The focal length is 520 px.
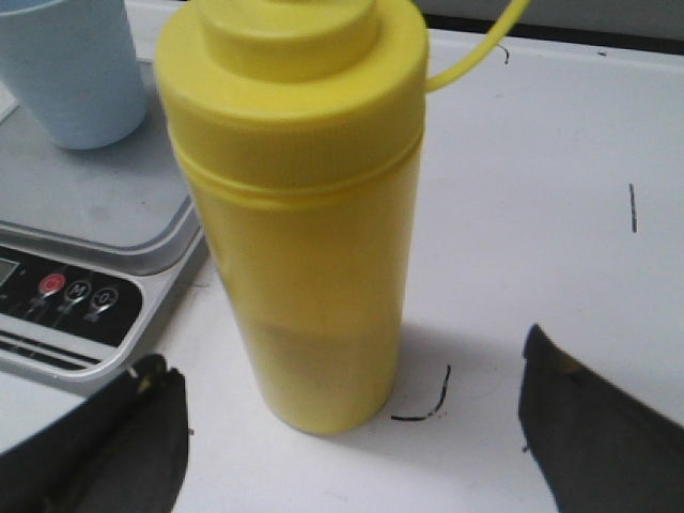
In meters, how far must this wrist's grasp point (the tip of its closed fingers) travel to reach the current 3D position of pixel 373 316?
0.048

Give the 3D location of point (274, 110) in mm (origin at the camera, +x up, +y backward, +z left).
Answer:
(26, -102, 12)

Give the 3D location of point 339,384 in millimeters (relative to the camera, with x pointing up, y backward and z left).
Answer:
(-50, -188, 0)

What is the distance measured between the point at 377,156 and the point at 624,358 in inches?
7.45

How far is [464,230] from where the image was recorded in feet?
0.962

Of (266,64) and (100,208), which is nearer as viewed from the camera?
(266,64)

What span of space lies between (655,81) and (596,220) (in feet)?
0.493

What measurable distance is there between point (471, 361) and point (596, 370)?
2.16 inches

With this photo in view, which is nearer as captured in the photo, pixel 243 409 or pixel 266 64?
pixel 266 64

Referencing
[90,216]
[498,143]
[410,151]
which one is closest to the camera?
[410,151]

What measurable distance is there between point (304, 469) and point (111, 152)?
0.193 metres

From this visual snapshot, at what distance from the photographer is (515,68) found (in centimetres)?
38.9

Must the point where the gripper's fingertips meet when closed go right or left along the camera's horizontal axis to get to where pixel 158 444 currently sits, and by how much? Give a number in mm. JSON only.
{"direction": "left", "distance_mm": 38}

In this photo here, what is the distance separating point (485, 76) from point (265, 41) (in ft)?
1.050

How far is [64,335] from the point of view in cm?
23.6

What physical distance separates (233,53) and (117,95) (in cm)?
19.4

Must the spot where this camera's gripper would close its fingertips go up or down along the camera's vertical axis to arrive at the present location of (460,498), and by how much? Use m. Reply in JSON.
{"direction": "down", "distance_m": 0.067}

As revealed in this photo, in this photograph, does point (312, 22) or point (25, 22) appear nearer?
point (312, 22)

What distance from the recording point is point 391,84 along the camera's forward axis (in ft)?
0.351

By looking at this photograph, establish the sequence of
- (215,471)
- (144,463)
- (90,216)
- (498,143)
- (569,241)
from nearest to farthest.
(144,463)
(215,471)
(90,216)
(569,241)
(498,143)

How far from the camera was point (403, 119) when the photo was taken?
0.373ft

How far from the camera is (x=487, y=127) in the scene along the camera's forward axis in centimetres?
34.9

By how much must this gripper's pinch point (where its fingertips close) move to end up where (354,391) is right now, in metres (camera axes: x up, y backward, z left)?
(-0.023, -0.081, -0.003)

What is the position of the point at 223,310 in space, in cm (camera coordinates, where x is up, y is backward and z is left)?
(-3.3, -26.4, 5.8)

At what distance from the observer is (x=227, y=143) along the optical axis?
0.106 meters

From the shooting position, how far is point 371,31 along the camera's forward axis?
4.33 inches

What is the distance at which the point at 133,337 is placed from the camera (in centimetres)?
23.5
